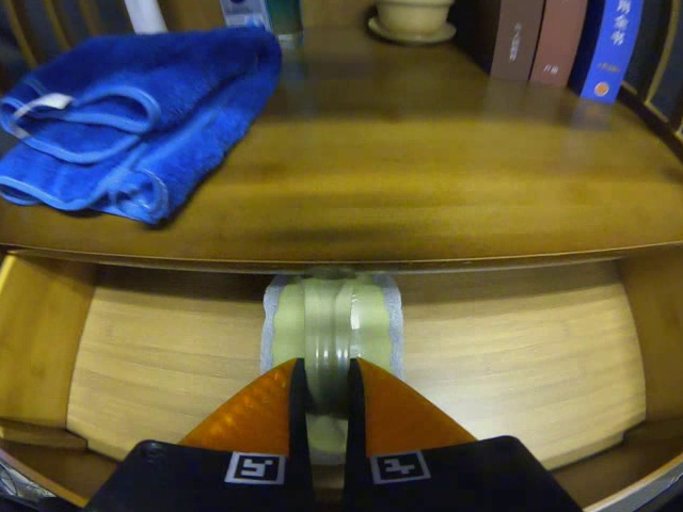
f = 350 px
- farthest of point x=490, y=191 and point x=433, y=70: point x=433, y=70
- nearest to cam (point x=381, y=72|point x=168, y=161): point x=168, y=161
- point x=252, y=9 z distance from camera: 10.1in
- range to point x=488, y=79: 9.0in
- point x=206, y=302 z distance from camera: 10.1in
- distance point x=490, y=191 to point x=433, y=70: 5.9in
